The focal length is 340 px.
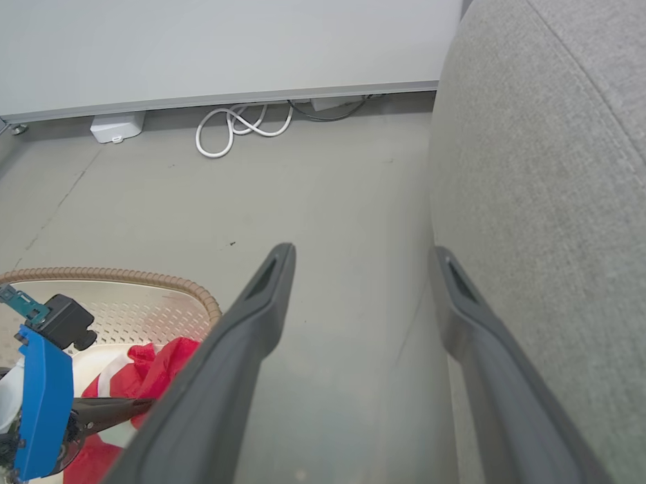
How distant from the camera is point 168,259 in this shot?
21.32 inches

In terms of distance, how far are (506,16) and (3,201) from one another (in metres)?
0.874

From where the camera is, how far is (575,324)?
0.356ft

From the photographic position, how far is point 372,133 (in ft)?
2.151

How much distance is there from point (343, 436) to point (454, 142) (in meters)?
0.319

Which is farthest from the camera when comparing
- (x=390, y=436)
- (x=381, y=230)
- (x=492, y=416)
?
(x=381, y=230)

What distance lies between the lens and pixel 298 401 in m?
0.393

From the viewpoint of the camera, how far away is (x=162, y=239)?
56.7 centimetres

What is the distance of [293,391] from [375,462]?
11.8 centimetres

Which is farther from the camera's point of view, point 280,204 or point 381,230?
point 280,204

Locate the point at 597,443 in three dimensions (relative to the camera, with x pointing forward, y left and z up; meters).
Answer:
(0.091, -0.083, -0.062)

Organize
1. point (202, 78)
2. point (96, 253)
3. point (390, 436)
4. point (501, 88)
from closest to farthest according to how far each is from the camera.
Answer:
point (501, 88)
point (390, 436)
point (96, 253)
point (202, 78)

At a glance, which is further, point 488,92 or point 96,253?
point 96,253

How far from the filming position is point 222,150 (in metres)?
0.682

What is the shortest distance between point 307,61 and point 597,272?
602mm

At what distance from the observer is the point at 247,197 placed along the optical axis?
1.960 ft

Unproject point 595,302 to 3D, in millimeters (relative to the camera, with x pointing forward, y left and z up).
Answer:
(103, -92, -21)

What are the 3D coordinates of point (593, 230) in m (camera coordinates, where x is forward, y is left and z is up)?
(0.110, -0.098, 0.004)

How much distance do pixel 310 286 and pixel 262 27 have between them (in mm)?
425

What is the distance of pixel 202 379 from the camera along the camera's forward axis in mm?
67

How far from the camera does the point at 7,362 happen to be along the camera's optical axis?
1.262 ft

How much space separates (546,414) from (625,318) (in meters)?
0.069

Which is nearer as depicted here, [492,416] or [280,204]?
[492,416]
